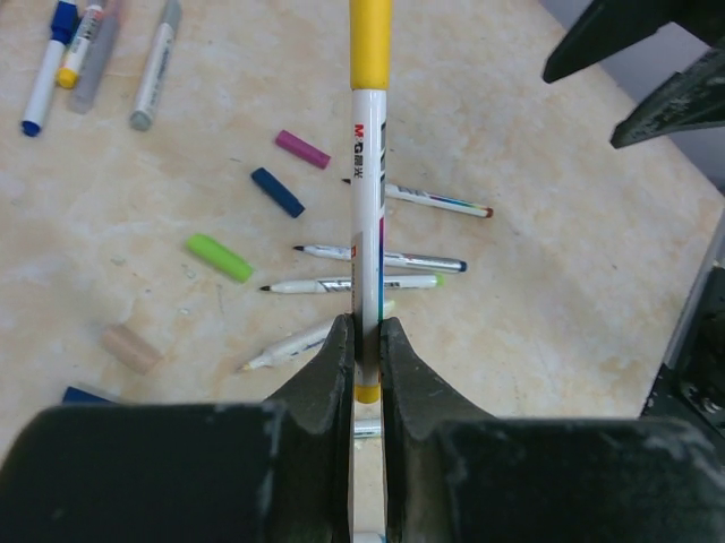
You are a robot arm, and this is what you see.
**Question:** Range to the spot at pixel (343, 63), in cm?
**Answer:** about 39.4 cm

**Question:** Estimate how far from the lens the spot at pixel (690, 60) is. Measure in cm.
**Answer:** about 57.2 cm

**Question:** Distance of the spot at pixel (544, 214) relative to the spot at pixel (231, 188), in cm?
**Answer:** about 28.7 cm

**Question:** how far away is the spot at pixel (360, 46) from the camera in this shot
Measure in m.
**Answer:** about 0.119 m

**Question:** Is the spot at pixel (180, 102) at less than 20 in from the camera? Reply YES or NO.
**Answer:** YES

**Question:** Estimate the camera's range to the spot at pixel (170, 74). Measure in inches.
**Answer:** about 12.5 in

